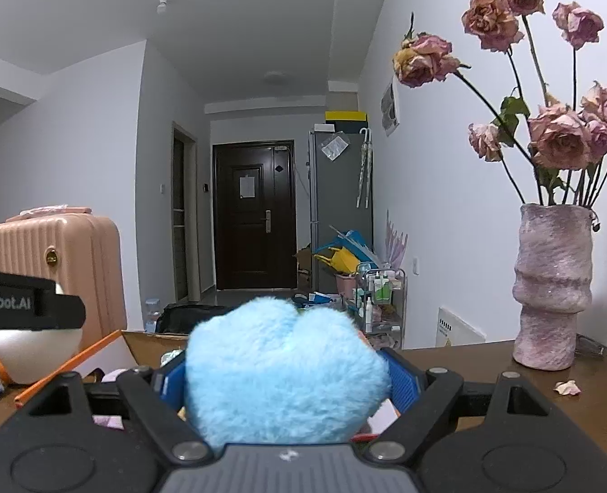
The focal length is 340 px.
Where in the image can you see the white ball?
(32,354)

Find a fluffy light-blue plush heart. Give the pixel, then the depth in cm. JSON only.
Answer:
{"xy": [285, 372], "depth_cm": 10.2}

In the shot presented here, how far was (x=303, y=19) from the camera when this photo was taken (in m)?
2.436

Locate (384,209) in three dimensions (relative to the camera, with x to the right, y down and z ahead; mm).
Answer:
(615, -281, 2497)

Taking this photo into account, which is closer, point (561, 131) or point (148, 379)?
point (148, 379)

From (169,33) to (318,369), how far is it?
326.1cm

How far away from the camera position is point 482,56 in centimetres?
87.0

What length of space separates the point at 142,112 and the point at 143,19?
86.0 cm

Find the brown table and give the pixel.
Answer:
(557, 407)

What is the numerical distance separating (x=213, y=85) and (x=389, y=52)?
8.463 ft

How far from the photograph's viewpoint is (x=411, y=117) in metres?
1.717

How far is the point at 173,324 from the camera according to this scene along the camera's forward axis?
1237mm

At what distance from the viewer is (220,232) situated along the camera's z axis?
4.752 metres

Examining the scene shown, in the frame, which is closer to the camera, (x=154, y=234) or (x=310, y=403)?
(x=310, y=403)

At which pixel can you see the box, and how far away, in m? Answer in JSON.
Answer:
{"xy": [109, 354], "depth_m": 0.358}

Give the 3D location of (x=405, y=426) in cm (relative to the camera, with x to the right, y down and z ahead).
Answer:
(2.2, 3.8, 6.3)

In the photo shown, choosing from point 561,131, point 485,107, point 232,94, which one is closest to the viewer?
point 561,131

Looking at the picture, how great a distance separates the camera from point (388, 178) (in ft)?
7.718

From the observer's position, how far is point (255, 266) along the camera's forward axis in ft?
15.687

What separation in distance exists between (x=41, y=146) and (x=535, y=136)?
11.931ft

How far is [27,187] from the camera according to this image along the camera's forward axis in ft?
8.077

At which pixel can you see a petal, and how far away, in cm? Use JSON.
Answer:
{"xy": [568, 388], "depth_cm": 30.0}
